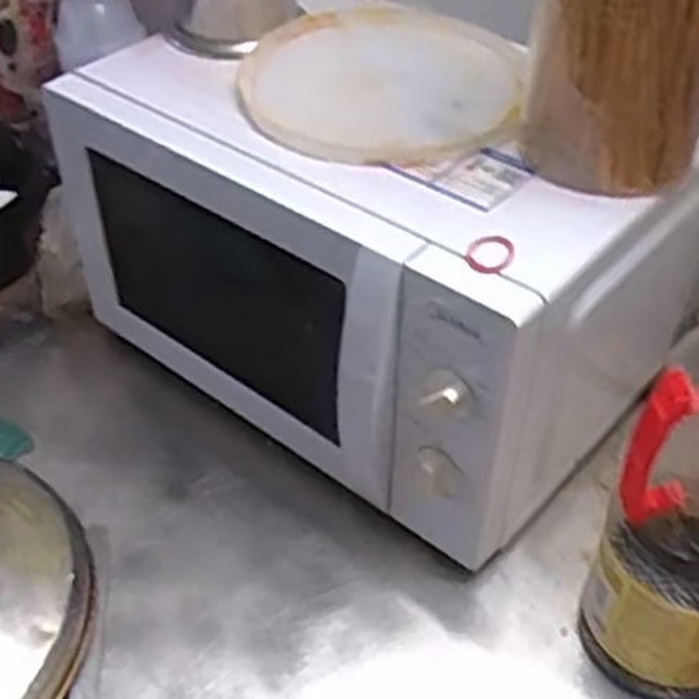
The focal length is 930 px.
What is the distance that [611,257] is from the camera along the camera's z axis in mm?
573

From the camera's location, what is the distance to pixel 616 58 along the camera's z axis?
0.54 metres

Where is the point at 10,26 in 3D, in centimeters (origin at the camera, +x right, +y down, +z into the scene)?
(-39.2, -37.4, 106.3)

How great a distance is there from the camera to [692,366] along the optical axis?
0.50 metres

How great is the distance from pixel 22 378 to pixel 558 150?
20.22 inches

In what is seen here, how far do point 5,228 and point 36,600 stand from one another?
0.40 metres

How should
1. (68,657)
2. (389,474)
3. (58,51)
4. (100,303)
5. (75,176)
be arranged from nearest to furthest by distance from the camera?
(68,657), (389,474), (75,176), (100,303), (58,51)

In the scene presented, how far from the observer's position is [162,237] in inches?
39.82

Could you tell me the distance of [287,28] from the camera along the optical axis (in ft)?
2.38

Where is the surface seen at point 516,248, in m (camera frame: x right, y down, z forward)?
(0.099, -0.060, 0.552)

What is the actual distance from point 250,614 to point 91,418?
224 millimetres

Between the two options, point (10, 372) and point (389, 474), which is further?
point (10, 372)

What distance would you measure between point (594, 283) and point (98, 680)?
0.41 meters

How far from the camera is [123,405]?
2.567 ft

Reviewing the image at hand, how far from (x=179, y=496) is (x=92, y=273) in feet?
0.75

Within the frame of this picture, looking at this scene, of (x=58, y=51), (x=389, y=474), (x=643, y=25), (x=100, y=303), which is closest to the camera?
(x=643, y=25)

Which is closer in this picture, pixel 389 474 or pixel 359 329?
pixel 359 329

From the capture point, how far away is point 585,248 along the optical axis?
559mm

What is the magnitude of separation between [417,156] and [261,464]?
288mm

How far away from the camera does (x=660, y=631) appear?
57.3cm

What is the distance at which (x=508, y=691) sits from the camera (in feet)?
2.06

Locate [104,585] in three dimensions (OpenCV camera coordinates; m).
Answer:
(-0.177, 0.170, 0.666)

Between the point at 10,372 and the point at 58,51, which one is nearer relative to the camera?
the point at 10,372
